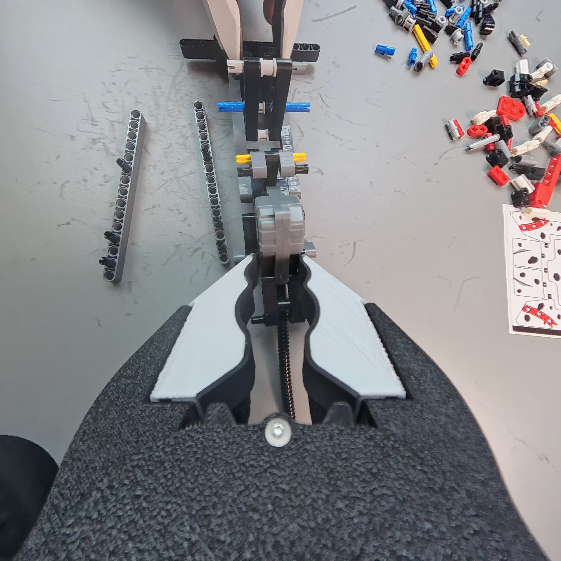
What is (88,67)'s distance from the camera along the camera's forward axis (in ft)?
0.55

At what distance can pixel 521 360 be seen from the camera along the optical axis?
18.3 cm

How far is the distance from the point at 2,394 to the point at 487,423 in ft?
1.05

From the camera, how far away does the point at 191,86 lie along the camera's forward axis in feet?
0.58

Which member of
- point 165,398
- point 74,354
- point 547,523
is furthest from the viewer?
point 547,523

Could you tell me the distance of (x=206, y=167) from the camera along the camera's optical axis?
164mm

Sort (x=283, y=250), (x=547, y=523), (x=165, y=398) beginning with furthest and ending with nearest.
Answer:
(x=547, y=523) → (x=283, y=250) → (x=165, y=398)

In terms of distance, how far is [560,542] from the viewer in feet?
0.55

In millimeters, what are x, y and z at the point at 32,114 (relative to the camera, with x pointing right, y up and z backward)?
(-169, 113, -161)

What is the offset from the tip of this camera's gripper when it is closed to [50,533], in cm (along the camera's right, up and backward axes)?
(-4.0, -5.9, 11.1)

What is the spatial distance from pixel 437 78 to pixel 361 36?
0.08m

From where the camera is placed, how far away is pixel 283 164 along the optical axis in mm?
128

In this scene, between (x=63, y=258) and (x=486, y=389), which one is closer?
(x=63, y=258)

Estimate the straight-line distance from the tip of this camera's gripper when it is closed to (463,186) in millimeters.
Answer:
170

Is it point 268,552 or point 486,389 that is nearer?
point 268,552

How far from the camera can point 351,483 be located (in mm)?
44

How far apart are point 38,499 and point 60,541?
5.70 inches

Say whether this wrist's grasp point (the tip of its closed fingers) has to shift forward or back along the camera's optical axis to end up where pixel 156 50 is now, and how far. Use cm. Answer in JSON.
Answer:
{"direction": "forward", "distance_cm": 2.4}

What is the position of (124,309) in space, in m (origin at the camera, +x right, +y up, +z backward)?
(-0.102, -0.019, -0.154)

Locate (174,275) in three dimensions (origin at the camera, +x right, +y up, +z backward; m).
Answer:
(-0.072, 0.003, -0.160)

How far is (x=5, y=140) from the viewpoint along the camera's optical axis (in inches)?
6.15

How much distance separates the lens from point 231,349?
7.5 cm

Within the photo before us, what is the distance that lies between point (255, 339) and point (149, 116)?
0.583 feet

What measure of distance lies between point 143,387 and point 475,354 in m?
0.22

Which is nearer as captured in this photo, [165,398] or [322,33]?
[165,398]

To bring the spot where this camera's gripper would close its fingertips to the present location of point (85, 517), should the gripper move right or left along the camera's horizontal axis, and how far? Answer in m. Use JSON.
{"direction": "left", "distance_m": 0.033}
